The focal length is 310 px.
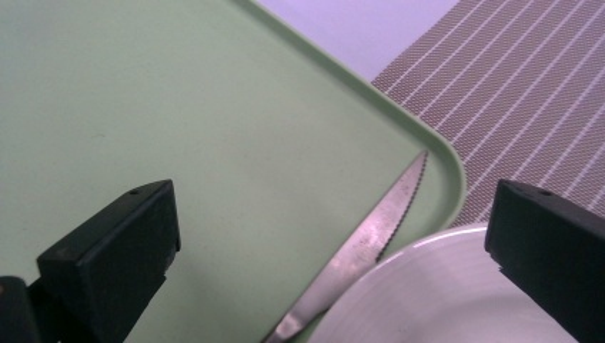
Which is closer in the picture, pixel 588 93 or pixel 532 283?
pixel 532 283

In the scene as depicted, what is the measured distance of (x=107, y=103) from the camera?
21.1 centimetres

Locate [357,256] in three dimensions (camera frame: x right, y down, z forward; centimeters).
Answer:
(2.9, 4.5, 16.3)

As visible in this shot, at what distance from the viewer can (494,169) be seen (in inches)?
7.08

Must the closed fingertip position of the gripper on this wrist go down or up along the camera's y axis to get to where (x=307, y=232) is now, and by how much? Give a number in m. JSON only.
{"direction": "down", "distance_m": 0.027}

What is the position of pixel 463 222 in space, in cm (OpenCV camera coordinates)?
(8.8, 2.8, 17.0)

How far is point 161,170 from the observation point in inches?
7.53

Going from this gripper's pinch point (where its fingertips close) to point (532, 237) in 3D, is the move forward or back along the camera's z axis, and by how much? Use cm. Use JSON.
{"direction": "back", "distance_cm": 3.7}

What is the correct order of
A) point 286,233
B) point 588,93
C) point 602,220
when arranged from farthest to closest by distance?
1. point 588,93
2. point 286,233
3. point 602,220

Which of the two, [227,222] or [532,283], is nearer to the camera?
[532,283]

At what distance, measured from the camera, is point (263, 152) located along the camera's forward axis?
0.19m

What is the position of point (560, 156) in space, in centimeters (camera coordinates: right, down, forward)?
(15.1, -0.9, 18.0)

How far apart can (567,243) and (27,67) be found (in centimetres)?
31.7

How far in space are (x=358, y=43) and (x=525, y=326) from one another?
0.19m

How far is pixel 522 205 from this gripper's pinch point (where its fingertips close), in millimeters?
58

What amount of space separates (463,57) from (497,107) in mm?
42

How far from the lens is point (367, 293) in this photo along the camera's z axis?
13.1cm

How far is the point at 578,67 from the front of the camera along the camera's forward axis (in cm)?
20.1

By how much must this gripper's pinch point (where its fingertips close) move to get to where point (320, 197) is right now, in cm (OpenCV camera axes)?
(0.2, 0.9, 6.6)

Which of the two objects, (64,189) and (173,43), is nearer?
(64,189)

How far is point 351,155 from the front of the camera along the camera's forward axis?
186 mm

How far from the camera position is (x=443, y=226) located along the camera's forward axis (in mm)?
160

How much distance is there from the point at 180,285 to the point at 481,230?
152mm

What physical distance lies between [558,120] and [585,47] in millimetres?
63

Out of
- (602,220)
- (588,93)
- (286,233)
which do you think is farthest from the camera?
(588,93)

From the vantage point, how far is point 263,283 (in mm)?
164

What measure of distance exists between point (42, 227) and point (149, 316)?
3.48 inches
